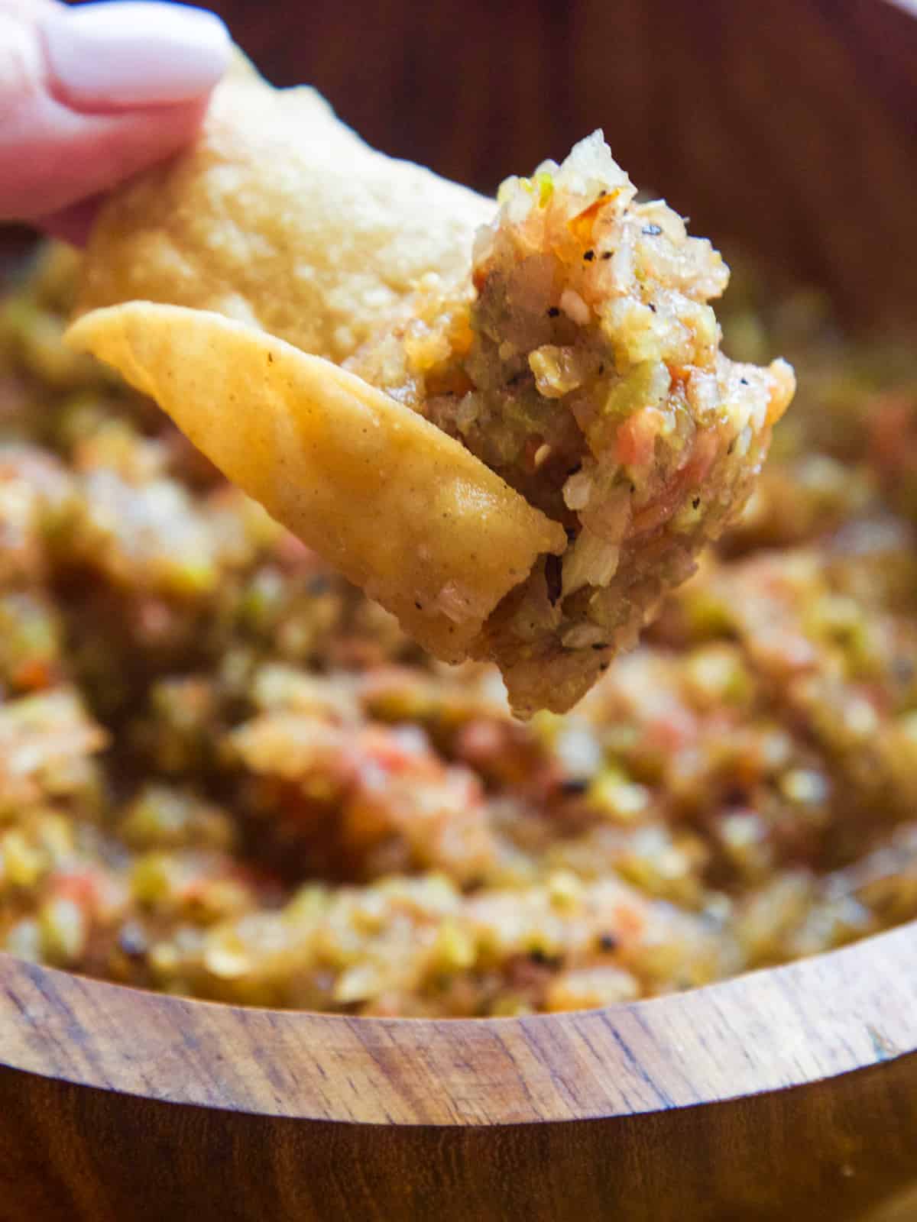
> How far into the scene is the curved tortilla chip at (335,463), counting from the camera (meters)?
0.154 meters
> Looking at this photo, what's the depth of the spot at pixel (851,973) (meters)?
0.165 meters
> Please report the distance between the lens and the spot at pixel (419,573). Measure in meters.
0.154 meters
> Kindly provide the distance between the spot at pixel (5,36) and the curved tortilla chip at (335,463). Measure in meters.
0.062 meters
> Is distance camera to the spot at pixel (5,36) smaller than 0.3 meters?
Yes
> What's the camera's distance to the spot at pixel (586,365) (meters)?
0.146 meters
> Can you measure the spot at pixel (419,573) to the spot at pixel (586,365) (meters)?
0.021 meters
